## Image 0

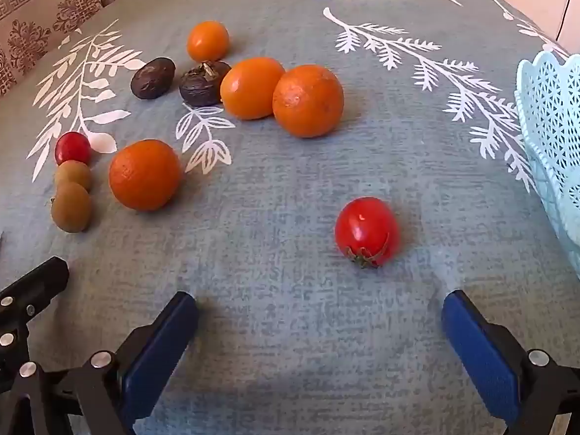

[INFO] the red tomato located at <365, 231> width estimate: 0.026 m
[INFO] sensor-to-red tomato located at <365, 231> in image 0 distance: 0.110 m
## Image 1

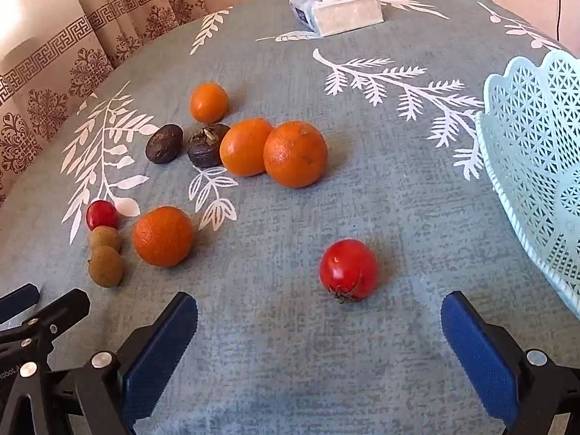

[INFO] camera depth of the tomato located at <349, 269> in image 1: 0.125 m
